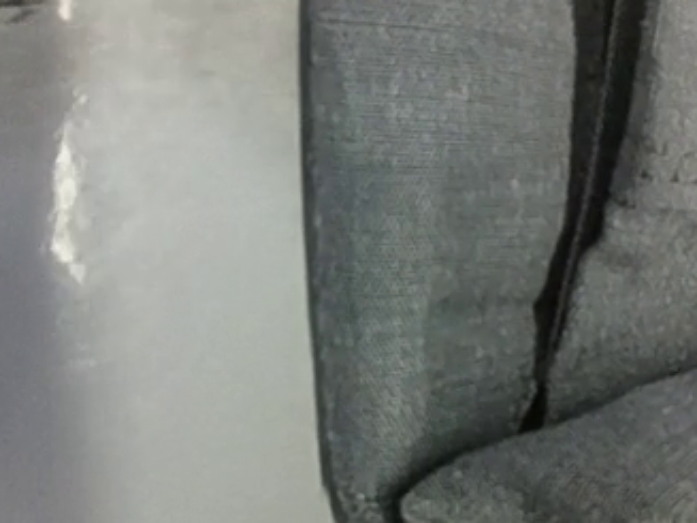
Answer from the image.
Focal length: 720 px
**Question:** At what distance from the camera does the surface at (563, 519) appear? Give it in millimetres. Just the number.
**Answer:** 59

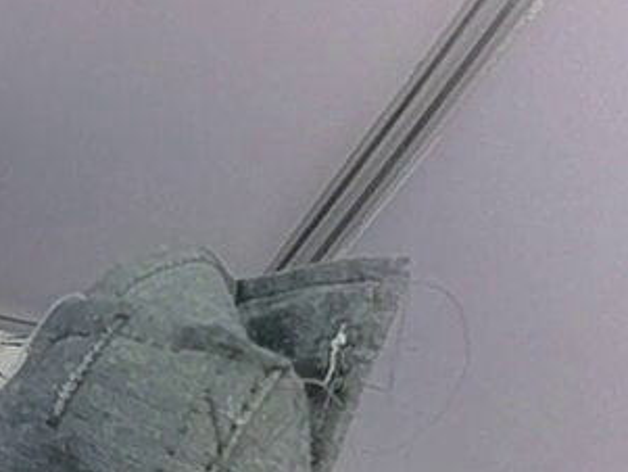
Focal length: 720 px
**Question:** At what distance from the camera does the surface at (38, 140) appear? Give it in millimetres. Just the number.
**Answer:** 500

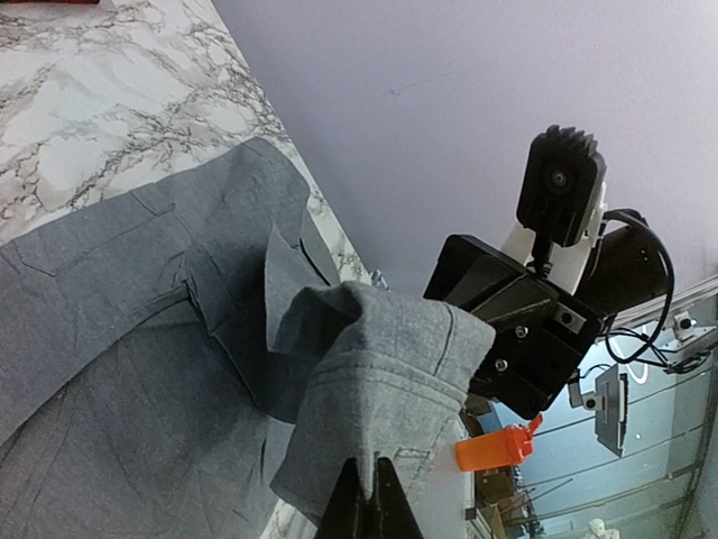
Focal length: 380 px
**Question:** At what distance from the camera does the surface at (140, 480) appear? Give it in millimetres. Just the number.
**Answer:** 180

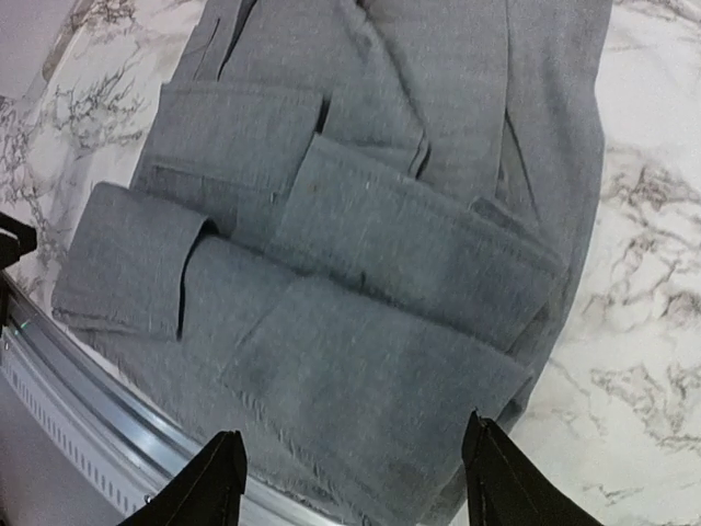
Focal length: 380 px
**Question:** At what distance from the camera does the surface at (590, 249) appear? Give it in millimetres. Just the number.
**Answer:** 141

